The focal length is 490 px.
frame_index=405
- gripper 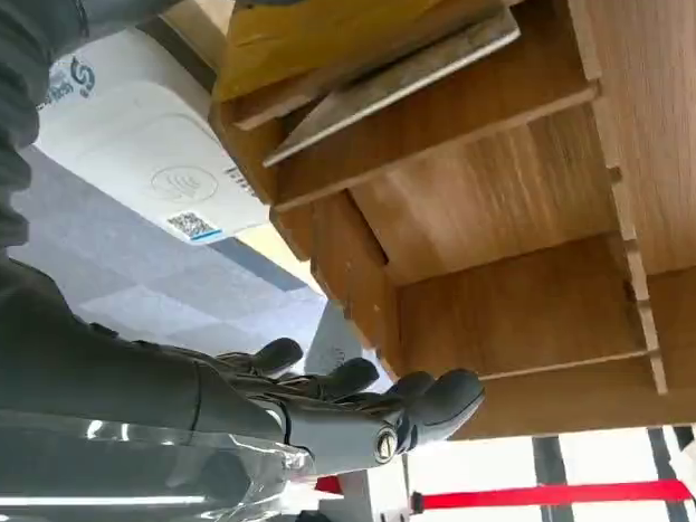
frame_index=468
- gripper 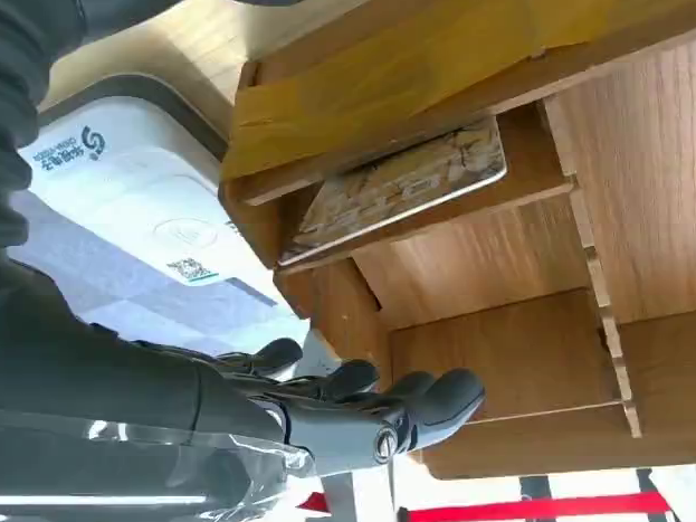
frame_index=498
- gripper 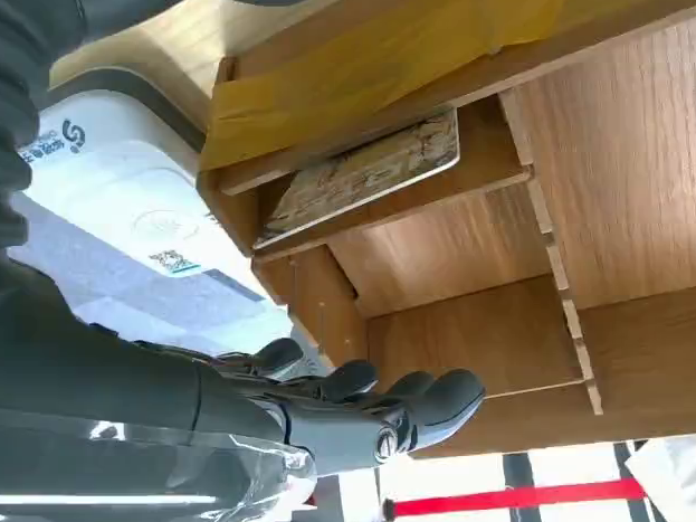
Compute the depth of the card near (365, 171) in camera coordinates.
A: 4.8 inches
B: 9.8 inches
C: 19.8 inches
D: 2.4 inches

A: 4.8 inches

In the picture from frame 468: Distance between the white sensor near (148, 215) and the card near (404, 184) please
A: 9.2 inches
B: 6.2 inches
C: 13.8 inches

B: 6.2 inches

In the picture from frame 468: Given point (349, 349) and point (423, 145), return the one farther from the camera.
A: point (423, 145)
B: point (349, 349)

B: point (349, 349)

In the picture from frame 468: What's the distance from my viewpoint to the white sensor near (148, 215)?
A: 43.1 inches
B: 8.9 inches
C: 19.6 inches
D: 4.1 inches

B: 8.9 inches

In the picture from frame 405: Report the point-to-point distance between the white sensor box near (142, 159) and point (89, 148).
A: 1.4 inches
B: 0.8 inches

B: 0.8 inches

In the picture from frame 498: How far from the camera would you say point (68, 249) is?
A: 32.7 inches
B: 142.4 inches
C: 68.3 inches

C: 68.3 inches

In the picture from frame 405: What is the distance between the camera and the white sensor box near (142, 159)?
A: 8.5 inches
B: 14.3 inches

A: 8.5 inches

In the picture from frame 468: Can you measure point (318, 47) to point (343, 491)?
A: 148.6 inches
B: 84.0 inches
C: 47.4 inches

C: 47.4 inches

